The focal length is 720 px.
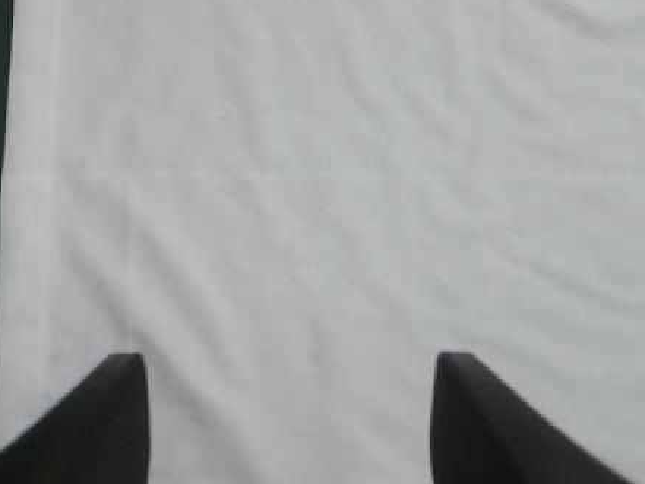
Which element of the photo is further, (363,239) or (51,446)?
(363,239)

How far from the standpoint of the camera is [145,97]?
327 millimetres

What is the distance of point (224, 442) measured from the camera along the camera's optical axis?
297 millimetres

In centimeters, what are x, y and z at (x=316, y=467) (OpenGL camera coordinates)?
(-0.3, -9.1, -29.8)

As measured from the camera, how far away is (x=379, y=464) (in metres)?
0.300

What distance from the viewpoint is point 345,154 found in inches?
12.96

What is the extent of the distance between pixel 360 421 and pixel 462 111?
0.148 meters

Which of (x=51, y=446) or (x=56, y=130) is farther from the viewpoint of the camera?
(x=56, y=130)

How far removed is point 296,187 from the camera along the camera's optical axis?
0.324m

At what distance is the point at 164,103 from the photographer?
12.88 inches

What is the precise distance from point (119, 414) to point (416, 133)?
0.256 m

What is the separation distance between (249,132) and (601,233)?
164mm

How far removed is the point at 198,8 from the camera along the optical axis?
339 millimetres

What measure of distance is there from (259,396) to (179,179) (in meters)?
0.102

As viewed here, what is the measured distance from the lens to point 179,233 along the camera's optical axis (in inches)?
12.39

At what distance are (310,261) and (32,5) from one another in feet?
0.587

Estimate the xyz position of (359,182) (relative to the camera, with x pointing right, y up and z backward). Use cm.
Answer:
(1.6, 2.7, -32.7)

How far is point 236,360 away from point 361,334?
54mm

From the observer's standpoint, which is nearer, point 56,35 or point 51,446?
point 51,446

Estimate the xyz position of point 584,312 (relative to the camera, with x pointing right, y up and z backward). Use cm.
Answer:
(11.3, -3.0, -32.1)

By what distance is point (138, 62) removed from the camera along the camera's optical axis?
0.331 meters
